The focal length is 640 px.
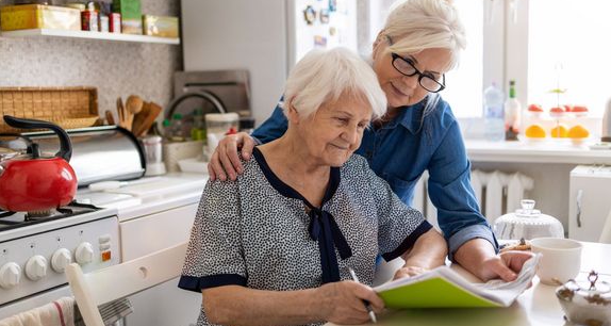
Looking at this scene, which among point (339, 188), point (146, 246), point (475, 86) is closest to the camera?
point (339, 188)

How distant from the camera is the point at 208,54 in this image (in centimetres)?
307

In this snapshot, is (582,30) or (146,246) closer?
(146,246)

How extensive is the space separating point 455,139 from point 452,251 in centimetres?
32

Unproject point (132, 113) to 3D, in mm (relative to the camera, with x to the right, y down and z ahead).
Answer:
(-754, -216, 2804)

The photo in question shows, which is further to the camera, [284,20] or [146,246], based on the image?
[284,20]

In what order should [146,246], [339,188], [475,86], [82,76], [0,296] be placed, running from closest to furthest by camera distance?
[339,188]
[0,296]
[146,246]
[82,76]
[475,86]

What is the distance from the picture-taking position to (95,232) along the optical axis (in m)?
1.97

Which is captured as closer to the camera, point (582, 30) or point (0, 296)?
point (0, 296)

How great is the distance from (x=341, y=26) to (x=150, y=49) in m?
0.95

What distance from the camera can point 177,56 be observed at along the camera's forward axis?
126 inches

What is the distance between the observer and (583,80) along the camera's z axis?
120 inches

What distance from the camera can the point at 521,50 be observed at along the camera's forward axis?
3110 millimetres

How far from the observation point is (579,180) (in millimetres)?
2427

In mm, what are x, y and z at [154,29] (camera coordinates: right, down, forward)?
(-661, -586, 2825)

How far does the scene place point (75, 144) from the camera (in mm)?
2360

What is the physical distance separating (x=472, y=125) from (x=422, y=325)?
232 centimetres

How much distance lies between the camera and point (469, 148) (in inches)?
115

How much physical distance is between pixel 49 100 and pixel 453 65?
166cm

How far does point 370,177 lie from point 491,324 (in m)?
0.53

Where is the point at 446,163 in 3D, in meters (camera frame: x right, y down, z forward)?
(0.36, 0.00, 1.65)

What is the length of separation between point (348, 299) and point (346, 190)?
41 centimetres

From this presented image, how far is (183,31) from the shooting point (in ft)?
10.3
